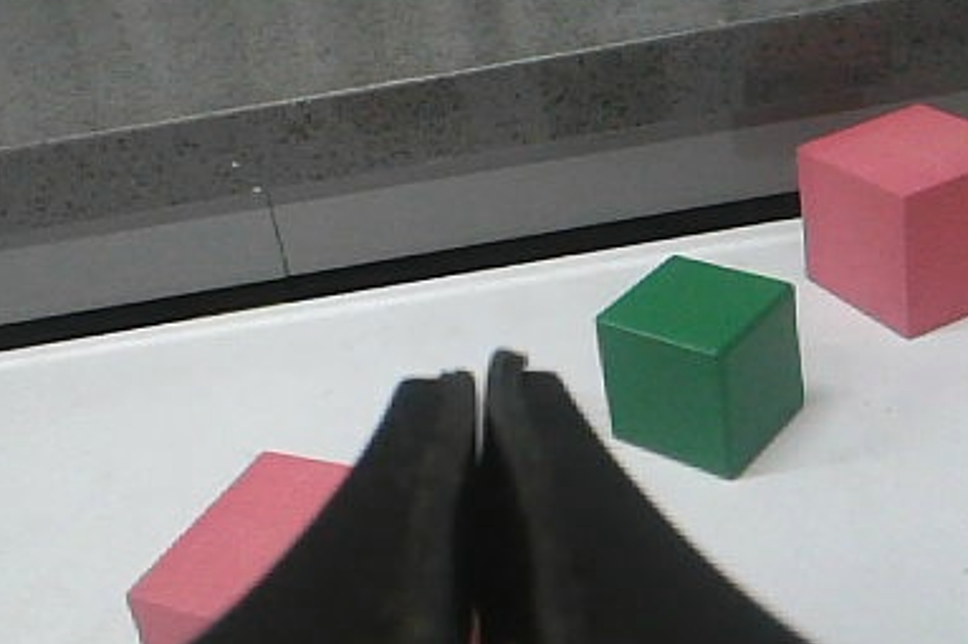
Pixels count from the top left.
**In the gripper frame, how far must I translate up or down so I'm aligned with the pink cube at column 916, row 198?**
Down by 8.9 cm.

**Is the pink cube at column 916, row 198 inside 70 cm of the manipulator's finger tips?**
Yes.

